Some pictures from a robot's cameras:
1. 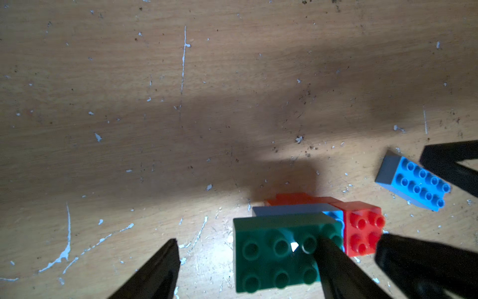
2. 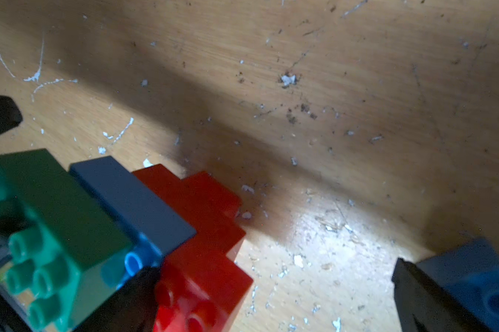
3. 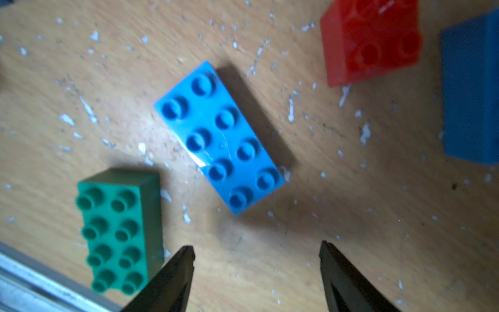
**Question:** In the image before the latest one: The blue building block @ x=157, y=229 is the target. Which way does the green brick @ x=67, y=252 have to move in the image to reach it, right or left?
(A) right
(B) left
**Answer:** A

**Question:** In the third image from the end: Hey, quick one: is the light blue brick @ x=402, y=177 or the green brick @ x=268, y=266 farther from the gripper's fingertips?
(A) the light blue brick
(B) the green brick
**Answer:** A

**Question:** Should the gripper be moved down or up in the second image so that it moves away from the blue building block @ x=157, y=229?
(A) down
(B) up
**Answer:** A

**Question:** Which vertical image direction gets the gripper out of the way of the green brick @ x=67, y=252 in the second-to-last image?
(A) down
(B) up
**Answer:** A

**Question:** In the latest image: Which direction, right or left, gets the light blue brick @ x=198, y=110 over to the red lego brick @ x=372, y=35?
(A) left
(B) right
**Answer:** B

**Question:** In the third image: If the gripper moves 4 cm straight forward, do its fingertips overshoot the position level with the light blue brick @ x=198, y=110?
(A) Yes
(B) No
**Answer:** A

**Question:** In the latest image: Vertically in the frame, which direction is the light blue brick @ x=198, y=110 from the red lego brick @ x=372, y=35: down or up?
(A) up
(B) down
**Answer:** B

